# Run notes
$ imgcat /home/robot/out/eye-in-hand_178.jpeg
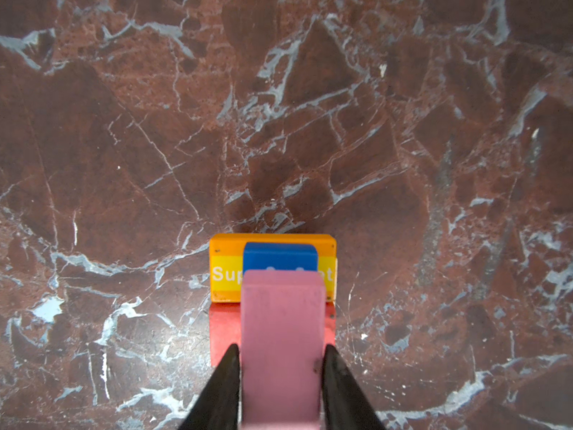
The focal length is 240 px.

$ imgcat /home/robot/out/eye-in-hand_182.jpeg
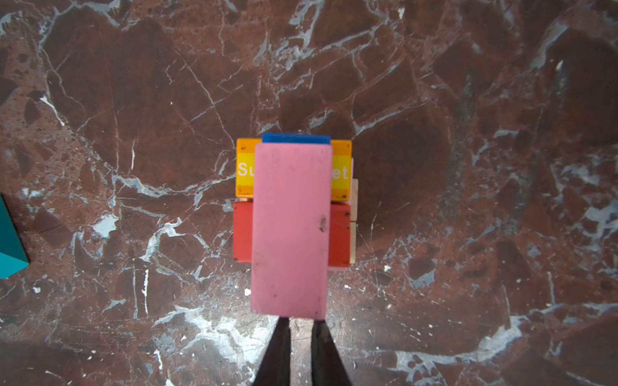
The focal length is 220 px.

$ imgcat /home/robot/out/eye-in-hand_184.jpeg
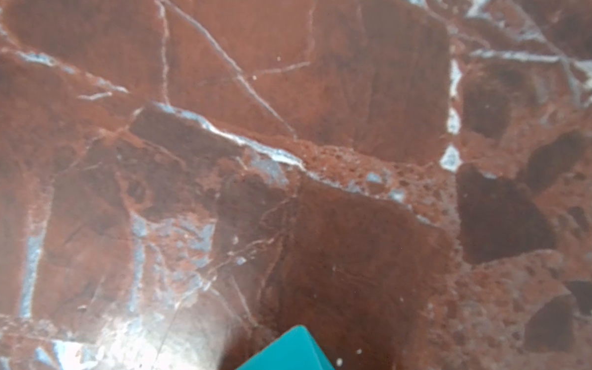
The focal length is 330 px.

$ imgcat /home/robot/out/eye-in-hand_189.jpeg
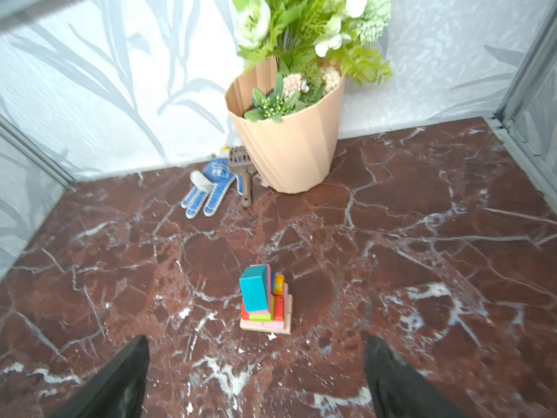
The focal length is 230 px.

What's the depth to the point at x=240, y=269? 42 centimetres
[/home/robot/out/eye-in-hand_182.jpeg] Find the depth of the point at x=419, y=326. 16 centimetres
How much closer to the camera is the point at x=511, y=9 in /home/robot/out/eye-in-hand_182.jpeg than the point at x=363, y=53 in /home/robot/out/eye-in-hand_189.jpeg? 19 centimetres
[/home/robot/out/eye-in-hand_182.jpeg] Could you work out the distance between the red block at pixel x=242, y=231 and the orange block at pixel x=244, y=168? 3 centimetres
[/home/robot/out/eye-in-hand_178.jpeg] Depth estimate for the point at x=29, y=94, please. 14 centimetres
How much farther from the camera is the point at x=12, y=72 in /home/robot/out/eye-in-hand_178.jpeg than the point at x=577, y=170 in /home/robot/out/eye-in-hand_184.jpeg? 4 centimetres
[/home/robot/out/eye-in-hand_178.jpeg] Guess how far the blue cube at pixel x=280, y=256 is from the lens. 10 centimetres
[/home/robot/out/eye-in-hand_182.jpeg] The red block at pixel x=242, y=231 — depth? 11 centimetres
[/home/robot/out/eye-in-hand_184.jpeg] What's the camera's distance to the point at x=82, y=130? 10 centimetres
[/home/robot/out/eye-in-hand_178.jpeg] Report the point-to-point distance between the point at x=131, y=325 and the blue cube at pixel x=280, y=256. 13 centimetres
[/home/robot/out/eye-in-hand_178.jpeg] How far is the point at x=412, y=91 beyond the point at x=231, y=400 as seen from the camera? 7 centimetres
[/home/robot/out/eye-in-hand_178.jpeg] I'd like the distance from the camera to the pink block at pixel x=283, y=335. 8 centimetres
